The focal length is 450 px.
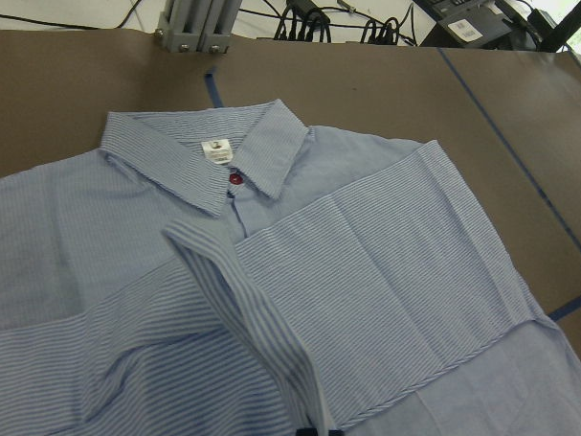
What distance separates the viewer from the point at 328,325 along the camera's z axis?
1.138 ft

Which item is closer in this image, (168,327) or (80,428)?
(80,428)

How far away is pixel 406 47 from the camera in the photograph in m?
0.636

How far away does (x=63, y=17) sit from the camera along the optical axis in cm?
54.7

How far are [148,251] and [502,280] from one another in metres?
0.345

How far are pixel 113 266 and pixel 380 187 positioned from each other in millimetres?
271

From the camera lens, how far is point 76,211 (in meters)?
0.315

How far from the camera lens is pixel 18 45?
0.369 metres

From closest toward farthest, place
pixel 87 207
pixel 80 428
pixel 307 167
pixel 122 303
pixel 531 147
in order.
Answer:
pixel 80 428 → pixel 122 303 → pixel 87 207 → pixel 307 167 → pixel 531 147

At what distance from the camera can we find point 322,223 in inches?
15.73

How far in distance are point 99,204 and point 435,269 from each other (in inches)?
11.83

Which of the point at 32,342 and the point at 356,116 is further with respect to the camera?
the point at 356,116

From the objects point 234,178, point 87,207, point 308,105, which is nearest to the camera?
point 87,207

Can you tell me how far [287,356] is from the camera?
0.179 meters

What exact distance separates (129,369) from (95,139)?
7.20 inches

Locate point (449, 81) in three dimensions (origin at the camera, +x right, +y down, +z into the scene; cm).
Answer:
(22.6, -19.3, 63.3)

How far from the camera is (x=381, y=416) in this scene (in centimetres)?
32.3

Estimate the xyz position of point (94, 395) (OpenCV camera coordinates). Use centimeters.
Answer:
(-11.5, 10.4, 26.0)

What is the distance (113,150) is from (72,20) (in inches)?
12.09

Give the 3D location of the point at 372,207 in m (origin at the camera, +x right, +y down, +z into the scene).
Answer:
(0.081, -0.010, 0.437)

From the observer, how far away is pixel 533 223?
20.92 inches

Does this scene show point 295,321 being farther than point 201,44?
No

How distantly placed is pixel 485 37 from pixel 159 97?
70.6cm
